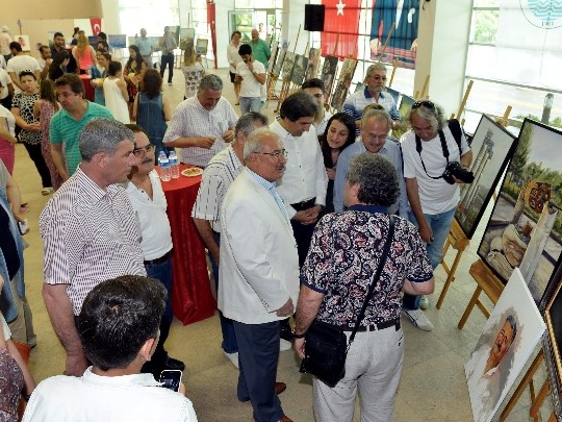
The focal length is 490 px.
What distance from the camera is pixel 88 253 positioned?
6.48 ft

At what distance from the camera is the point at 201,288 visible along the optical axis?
385 centimetres

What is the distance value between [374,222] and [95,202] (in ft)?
3.70

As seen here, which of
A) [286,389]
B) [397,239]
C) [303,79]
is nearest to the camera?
[397,239]

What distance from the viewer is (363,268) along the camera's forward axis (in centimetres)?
189

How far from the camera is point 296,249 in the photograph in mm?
2446

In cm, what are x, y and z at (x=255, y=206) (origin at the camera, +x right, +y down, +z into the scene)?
(-11, -2, 219)

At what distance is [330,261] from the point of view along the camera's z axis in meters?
1.90

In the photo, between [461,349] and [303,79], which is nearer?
[461,349]

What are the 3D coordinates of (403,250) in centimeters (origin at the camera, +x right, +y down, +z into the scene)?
(48, 16, 192)

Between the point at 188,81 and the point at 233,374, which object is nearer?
the point at 233,374

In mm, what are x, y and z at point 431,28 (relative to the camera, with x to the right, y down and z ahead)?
(2295, -2778, 7483)

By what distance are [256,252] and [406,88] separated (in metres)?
8.41

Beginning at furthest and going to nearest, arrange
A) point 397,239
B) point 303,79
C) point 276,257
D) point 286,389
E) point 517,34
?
point 303,79 > point 517,34 > point 286,389 > point 276,257 > point 397,239

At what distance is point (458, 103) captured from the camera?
812 cm

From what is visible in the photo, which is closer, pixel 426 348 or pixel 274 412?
pixel 274 412

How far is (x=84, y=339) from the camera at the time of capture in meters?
1.27

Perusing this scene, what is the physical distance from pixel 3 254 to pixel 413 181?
2.59 metres

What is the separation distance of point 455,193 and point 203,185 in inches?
75.2

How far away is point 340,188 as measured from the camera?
11.0 feet

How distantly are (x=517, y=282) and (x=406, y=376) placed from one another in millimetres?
1165

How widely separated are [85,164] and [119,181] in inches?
6.2

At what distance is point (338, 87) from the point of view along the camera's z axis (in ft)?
27.3
